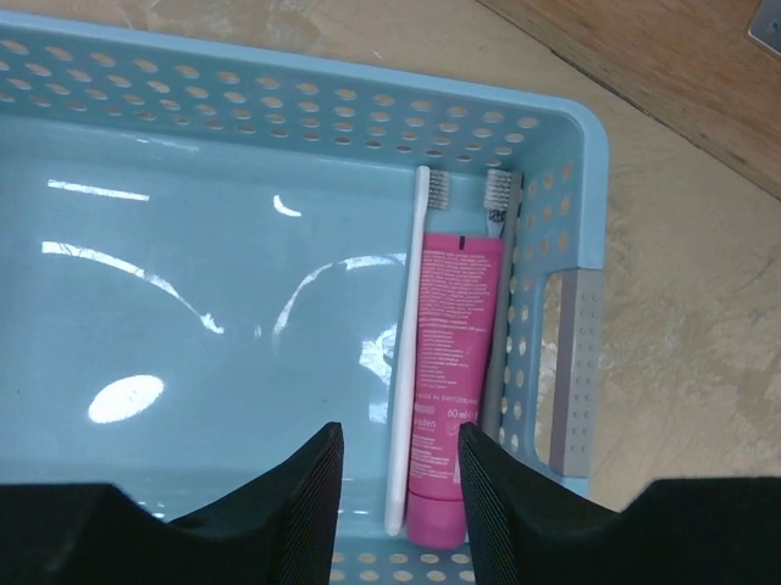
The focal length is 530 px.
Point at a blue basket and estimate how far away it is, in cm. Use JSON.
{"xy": [150, 183], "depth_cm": 25.6}
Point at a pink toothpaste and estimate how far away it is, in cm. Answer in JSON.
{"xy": [459, 256], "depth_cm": 26.8}
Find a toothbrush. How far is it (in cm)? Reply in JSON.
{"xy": [431, 179], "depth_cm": 26.8}
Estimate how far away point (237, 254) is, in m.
0.262
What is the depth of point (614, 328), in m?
0.291
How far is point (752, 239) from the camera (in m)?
0.306
